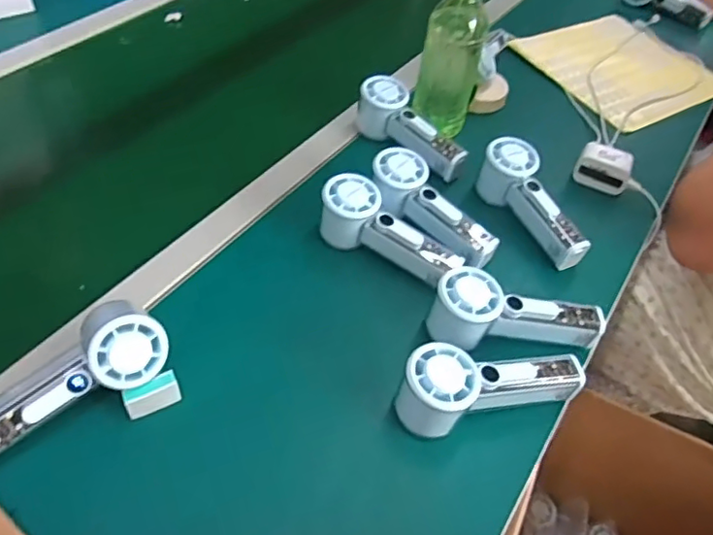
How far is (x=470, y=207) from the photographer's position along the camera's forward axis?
676mm

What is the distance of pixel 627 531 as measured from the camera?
1088 mm

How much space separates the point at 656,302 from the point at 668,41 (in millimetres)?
467

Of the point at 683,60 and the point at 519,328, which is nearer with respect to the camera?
the point at 519,328

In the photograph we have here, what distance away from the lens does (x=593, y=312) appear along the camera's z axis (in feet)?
1.746

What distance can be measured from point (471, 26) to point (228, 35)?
43.5cm

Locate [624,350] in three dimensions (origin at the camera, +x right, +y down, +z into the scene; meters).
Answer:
(0.381, 0.115, 0.847)

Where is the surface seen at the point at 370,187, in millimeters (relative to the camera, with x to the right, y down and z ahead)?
(13, -79, 578)

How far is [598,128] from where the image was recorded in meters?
0.766

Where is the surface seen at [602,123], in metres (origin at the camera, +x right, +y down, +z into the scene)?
(0.327, -0.192, 0.775)

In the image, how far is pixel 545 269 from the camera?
0.638 m

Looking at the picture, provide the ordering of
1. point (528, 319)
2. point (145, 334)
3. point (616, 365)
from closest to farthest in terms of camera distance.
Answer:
point (145, 334), point (528, 319), point (616, 365)

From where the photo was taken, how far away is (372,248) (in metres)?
0.587

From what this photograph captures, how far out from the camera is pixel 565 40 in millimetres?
870

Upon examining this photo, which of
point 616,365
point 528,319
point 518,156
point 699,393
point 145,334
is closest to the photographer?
point 145,334

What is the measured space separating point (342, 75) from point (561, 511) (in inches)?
34.11

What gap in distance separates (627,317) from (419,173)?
15.85 inches

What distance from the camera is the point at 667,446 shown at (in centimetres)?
97.8

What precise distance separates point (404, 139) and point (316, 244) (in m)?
0.179

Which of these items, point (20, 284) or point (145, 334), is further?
point (20, 284)

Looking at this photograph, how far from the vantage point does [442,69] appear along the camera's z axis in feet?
2.157

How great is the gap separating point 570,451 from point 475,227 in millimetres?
686

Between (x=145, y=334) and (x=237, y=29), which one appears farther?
(x=237, y=29)
